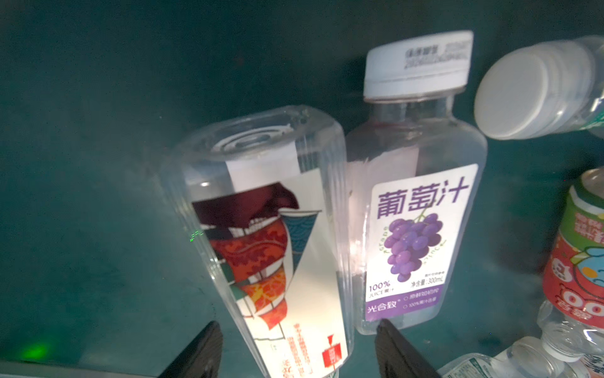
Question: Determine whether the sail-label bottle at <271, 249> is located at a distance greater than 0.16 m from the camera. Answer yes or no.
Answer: No.

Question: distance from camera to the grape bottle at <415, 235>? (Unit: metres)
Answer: 0.112 m.

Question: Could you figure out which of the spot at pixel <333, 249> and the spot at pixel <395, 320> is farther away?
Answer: The spot at pixel <395, 320>.

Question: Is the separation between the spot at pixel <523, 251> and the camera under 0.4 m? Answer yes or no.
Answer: Yes.

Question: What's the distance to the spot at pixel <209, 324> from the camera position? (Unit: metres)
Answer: 0.087 m.

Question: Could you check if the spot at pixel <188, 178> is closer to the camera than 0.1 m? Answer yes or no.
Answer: Yes.

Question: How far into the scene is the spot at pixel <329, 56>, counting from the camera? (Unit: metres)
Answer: 0.105 m.

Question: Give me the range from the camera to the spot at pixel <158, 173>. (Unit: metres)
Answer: 0.116 m.

